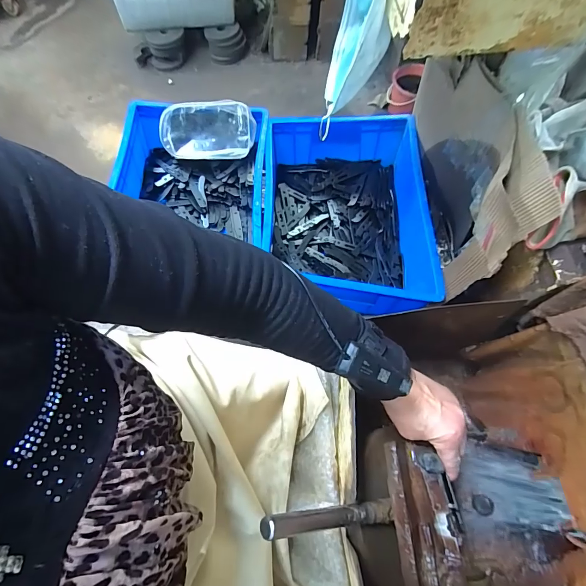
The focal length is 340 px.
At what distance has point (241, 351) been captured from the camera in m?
0.567

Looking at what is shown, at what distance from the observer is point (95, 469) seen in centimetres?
18.1

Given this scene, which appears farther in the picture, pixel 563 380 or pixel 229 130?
pixel 229 130

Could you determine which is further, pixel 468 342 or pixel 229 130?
pixel 229 130

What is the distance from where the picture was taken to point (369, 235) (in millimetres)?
750

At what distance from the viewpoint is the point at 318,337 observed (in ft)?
1.047

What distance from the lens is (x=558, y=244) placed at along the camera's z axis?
18.86 inches

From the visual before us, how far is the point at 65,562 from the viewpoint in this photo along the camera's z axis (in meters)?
0.158

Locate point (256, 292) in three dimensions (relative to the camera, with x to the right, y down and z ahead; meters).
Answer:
(-0.032, 0.000, 0.269)

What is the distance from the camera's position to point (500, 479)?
0.471 metres

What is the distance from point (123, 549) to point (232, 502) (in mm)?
309

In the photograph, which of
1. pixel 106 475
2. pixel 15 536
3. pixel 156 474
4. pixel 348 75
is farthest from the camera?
pixel 348 75

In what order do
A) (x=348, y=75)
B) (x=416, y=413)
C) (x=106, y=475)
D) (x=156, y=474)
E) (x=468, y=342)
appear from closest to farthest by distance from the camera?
(x=106, y=475), (x=156, y=474), (x=416, y=413), (x=348, y=75), (x=468, y=342)

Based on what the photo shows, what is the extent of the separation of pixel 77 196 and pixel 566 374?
498 mm

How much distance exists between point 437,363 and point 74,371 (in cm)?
59.3

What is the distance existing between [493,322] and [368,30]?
406 millimetres

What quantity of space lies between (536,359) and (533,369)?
0.096ft

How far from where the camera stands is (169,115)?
0.709 m

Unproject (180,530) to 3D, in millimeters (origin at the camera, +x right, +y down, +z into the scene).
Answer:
(-78, 161, 218)

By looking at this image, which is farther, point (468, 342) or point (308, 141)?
point (308, 141)

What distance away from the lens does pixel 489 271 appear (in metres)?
0.514

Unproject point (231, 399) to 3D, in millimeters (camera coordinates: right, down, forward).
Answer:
(-95, 160, 497)
